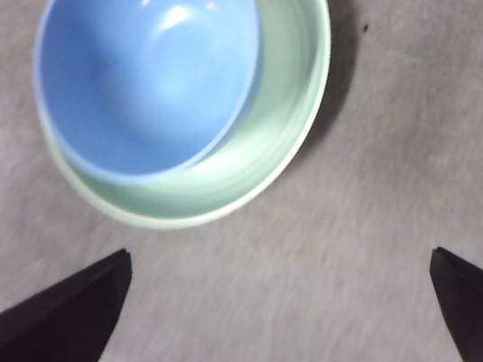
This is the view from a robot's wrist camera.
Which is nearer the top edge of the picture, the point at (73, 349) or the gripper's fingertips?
the gripper's fingertips
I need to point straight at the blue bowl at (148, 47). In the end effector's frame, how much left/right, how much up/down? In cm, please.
left: 9.0 centimeters, up: 4.6 centimeters
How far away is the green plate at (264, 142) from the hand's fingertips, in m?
0.141 meters
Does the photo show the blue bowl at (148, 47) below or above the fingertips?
above
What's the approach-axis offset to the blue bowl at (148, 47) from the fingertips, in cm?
18.4 centimeters
